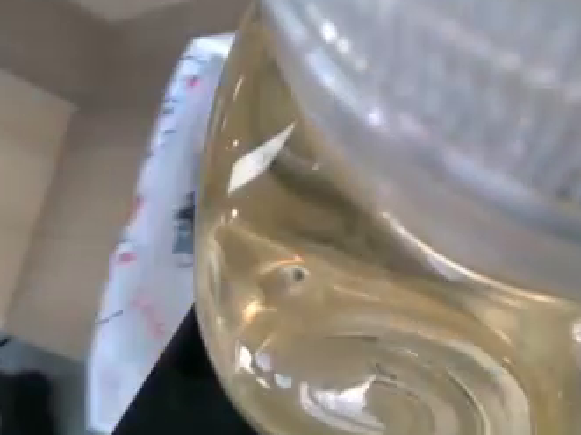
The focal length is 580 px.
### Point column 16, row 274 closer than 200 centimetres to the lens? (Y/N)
Y

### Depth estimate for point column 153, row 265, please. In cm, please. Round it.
Roughly 48 centimetres.

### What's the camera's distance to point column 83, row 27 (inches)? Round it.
Estimated at 37 inches.

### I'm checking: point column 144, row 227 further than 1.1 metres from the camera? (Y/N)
N

